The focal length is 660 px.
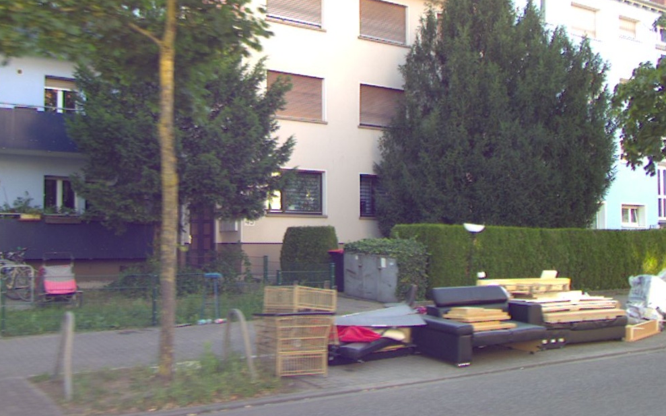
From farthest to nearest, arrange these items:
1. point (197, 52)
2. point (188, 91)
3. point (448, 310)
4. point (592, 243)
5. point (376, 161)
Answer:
point (376, 161)
point (592, 243)
point (448, 310)
point (188, 91)
point (197, 52)

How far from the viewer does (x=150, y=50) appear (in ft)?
26.1

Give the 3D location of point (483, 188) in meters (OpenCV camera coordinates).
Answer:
(4.16, -0.54, 19.49)

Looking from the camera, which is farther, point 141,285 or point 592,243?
point 592,243

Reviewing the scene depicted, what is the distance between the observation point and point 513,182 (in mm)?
19524

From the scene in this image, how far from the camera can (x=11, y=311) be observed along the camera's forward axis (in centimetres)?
1130

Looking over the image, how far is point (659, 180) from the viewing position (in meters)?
35.8

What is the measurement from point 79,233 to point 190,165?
5.74 m

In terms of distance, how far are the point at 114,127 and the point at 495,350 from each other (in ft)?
26.8

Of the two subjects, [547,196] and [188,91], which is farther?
[547,196]

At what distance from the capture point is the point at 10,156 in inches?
674

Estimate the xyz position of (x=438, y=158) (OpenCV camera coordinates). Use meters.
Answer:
(2.98, -1.38, 19.93)

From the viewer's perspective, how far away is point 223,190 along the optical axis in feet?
45.0

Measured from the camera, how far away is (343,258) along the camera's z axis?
1647 cm

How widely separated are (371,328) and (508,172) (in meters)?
12.0

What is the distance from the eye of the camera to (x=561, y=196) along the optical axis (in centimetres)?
2038

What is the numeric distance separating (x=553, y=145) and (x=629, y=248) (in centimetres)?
342

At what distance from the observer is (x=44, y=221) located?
1660 centimetres

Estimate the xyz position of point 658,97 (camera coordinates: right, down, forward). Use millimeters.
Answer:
(6469, -2140, 14514)

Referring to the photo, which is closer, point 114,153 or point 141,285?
point 114,153

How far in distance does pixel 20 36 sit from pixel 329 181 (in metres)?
17.1

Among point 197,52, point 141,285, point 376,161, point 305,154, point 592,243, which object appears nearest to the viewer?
point 197,52

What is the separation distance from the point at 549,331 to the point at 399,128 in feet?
43.4
